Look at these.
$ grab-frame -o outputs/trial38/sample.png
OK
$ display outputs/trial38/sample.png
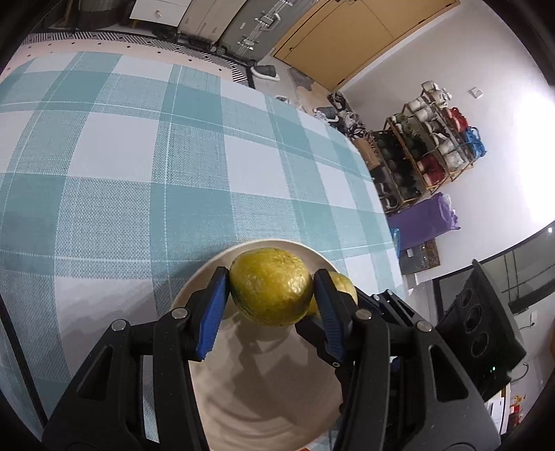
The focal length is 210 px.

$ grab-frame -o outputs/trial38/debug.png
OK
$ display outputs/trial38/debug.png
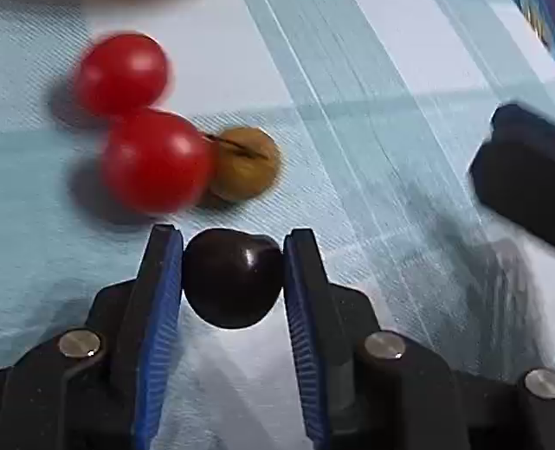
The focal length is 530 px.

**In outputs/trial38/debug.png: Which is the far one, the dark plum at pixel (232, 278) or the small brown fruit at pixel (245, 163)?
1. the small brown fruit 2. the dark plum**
1. the small brown fruit

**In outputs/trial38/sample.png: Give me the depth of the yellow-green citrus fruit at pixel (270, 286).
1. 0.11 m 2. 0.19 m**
1. 0.11 m

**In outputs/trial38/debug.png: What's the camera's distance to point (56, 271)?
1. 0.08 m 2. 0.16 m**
2. 0.16 m

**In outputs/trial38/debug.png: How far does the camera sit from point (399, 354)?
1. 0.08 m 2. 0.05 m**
1. 0.08 m

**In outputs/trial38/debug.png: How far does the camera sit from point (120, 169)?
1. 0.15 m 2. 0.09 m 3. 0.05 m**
1. 0.15 m

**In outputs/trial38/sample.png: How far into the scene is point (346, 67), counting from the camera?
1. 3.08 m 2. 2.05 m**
2. 2.05 m

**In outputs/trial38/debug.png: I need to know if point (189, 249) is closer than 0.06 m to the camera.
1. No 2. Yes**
1. No

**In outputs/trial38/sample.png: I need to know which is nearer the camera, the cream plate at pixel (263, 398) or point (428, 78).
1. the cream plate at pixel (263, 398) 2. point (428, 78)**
1. the cream plate at pixel (263, 398)

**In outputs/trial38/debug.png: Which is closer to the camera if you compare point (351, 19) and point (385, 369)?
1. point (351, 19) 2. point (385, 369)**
2. point (385, 369)

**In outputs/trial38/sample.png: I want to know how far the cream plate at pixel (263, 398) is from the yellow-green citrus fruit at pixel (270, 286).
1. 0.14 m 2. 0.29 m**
1. 0.14 m

